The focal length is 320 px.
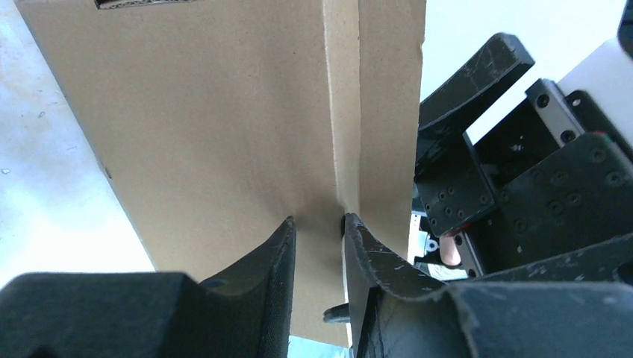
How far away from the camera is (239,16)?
10.6 centimetres

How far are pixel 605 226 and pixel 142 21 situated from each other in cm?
18.5

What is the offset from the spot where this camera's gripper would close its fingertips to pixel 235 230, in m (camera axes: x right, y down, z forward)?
(-0.045, 0.008, 0.018)

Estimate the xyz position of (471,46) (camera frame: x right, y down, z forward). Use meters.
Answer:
(0.274, -0.243, 0.586)

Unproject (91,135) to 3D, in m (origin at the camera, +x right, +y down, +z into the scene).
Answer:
(-0.117, -0.022, 0.162)

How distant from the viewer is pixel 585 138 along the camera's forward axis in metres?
0.119

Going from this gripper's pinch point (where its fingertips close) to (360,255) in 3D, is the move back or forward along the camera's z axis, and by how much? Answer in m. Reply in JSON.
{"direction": "back", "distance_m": 0.054}

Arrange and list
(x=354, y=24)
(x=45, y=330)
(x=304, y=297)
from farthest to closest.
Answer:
(x=304, y=297), (x=354, y=24), (x=45, y=330)

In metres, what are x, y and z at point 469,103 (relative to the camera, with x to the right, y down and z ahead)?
(0.068, -0.035, 0.147)

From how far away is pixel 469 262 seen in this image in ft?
0.566

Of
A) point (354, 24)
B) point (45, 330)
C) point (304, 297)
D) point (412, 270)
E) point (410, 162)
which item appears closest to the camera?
point (45, 330)

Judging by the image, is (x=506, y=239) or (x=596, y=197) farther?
(x=506, y=239)

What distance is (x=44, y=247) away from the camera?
0.157m

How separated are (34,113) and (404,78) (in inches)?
6.51

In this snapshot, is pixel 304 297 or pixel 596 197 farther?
pixel 304 297

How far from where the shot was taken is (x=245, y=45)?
110 mm

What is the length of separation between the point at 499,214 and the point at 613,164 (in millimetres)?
53

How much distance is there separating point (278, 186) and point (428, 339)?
0.104m

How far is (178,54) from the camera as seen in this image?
120 millimetres

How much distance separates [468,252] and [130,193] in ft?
0.619

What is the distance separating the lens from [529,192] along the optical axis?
0.139 metres

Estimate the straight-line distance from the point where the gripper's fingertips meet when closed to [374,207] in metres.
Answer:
0.031

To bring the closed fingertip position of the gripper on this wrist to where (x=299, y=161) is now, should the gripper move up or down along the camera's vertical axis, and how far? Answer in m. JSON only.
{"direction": "up", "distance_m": 0.026}

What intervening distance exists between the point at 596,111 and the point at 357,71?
9.8 cm

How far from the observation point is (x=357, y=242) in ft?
0.350

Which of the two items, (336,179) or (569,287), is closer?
(569,287)

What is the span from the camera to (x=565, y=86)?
0.460 feet
